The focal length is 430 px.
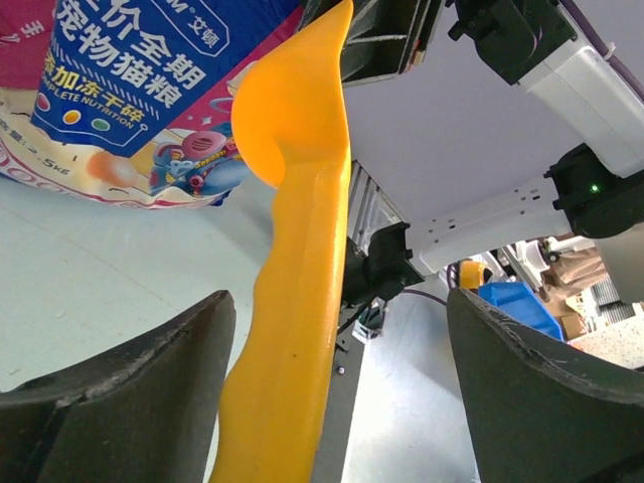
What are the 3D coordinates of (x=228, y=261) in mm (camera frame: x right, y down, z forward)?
(-115, 24, 544)

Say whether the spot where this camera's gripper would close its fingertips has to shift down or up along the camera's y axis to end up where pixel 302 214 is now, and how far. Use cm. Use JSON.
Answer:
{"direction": "up", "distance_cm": 2.6}

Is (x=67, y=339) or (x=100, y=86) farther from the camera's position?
(x=67, y=339)

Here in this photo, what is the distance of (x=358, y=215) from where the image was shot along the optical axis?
0.814 meters

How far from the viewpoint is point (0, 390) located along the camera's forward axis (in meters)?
0.333

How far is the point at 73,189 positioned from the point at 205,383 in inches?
11.97

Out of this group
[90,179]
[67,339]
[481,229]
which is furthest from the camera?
[481,229]

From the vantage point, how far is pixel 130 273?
1.451ft

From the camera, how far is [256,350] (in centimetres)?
10.8

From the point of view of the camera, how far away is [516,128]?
759 millimetres

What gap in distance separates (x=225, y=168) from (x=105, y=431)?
349 millimetres

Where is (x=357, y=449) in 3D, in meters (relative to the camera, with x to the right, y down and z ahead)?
(0.048, 0.280, 0.579)

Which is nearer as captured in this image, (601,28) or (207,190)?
(207,190)

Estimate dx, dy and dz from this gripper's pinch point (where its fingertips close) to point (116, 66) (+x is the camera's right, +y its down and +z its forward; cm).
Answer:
(-13.0, -12.4, 11.8)

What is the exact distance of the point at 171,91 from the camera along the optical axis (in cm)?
28.0

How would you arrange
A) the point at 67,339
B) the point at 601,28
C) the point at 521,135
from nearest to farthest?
1. the point at 67,339
2. the point at 601,28
3. the point at 521,135

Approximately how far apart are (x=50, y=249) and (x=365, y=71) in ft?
1.060

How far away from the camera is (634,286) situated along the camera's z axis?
1026mm

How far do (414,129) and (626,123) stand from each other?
46.5cm

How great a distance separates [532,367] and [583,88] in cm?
35.4

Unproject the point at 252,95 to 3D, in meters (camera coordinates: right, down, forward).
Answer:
(-0.025, -0.053, 0.159)

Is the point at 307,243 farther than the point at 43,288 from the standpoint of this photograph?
No

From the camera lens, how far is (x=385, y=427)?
0.639 metres

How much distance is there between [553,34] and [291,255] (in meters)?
0.309

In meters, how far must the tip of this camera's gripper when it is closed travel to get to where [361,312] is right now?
0.530

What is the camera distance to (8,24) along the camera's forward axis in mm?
330

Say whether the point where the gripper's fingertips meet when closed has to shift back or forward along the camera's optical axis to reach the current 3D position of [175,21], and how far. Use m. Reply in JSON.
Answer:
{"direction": "forward", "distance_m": 0.094}
